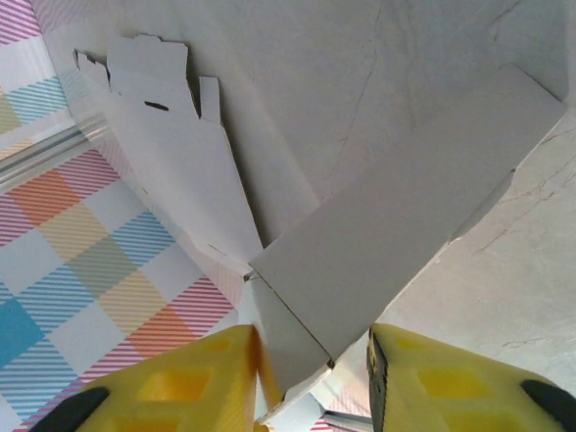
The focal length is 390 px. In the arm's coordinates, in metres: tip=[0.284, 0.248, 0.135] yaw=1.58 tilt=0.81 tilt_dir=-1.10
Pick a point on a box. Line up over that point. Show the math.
Box: pixel (408, 207)
Where the gripper would land: (312, 343)
Gap right in the image ≈ -0.002 m
Gap up in the image ≈ 0.015 m
Image right, in the arm's axes = (cos(yaw), sin(yaw)) = (cos(1.58), sin(1.58)) = (-0.009, 1.000)
Image up, in the arm's axes = (-sin(yaw), cos(yaw)) = (-1.000, -0.009)
Move = gap right · image right + gap up · image up = -0.002 · (-0.009, 1.000) + 0.015 · (-1.000, -0.009) = (-0.015, -0.002) m
Goal = tip + move = (0.284, 0.248) + (-0.015, -0.002) = (0.269, 0.246) m
Distance to move = √((-0.015)² + (-0.002)²) = 0.015 m
Lined up to begin with (within 0.02 m)? 0.015 < 0.02, so yes
